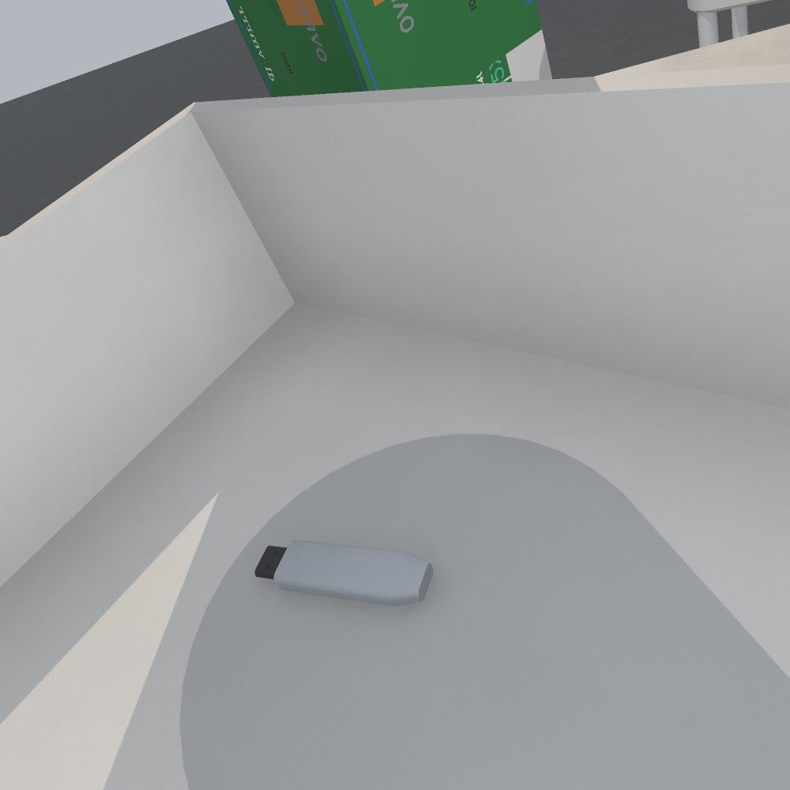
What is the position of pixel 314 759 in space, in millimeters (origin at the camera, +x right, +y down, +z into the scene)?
(-15, 68, 138)

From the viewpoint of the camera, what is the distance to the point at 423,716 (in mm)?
136

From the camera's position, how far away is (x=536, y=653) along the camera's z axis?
13.7cm

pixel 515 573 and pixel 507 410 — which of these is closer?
pixel 515 573

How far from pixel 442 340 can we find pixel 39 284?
11.1 cm

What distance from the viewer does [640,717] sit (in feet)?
0.40

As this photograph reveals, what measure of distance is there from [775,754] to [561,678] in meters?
0.04

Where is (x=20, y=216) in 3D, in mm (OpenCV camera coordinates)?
(-1583, -752, 3107)

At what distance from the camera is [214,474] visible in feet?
0.68

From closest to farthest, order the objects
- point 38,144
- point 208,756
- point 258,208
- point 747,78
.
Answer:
point 747,78 < point 208,756 < point 258,208 < point 38,144

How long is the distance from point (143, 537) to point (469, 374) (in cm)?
9.9

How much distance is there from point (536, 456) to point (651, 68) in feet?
0.70

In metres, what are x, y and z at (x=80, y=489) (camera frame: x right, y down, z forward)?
(-0.092, 0.028, 0.217)

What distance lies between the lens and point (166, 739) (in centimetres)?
15.2

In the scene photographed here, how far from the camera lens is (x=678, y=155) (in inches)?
5.16

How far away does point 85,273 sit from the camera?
204 mm

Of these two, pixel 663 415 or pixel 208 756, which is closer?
pixel 208 756

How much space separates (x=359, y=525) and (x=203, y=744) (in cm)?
5.7

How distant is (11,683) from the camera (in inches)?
7.00

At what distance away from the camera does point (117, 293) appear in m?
0.21

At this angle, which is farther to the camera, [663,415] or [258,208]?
[258,208]

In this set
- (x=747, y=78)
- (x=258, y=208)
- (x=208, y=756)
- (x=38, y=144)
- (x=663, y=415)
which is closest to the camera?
(x=747, y=78)

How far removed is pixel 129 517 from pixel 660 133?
0.17 m
